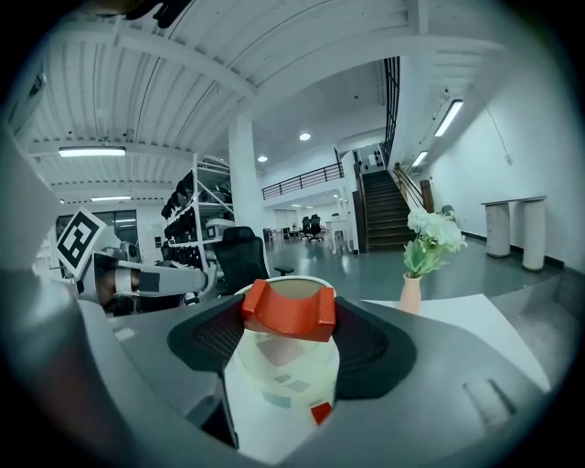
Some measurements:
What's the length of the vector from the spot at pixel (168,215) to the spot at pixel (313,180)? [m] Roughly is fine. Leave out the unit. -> 5.4
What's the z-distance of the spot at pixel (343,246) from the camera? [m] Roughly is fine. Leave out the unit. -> 3.4
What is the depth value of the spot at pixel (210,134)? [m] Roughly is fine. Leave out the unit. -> 1.9
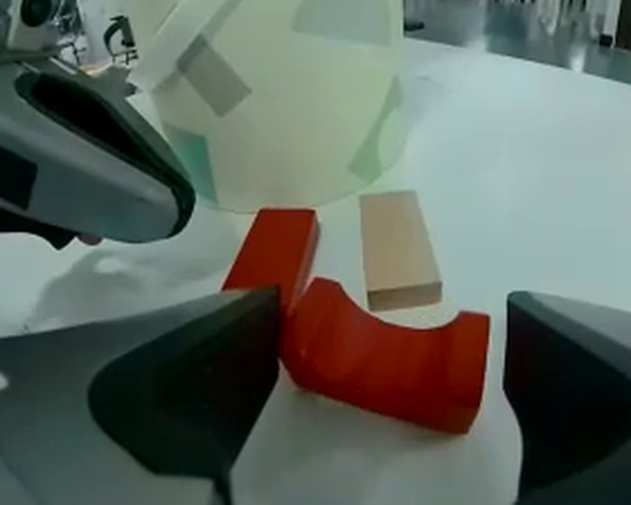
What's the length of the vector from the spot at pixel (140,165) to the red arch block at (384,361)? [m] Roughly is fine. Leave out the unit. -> 0.1
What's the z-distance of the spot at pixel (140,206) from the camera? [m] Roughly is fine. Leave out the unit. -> 0.1
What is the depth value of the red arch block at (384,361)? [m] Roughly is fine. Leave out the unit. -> 0.1
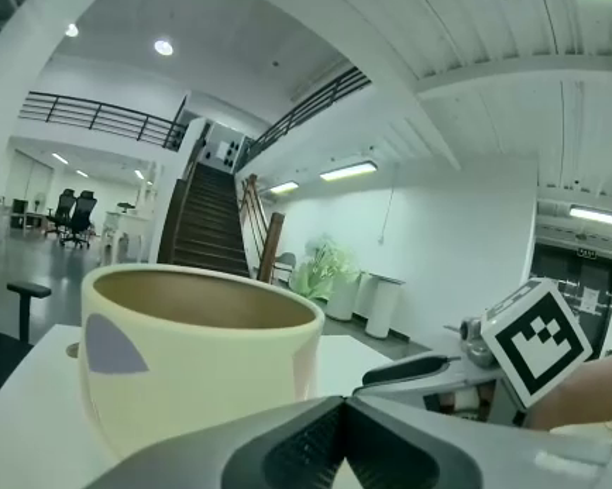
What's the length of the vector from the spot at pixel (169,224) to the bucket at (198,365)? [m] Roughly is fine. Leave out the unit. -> 2.9
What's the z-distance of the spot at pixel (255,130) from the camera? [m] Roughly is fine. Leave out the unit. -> 5.5
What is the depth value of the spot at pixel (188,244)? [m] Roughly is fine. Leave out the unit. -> 3.1
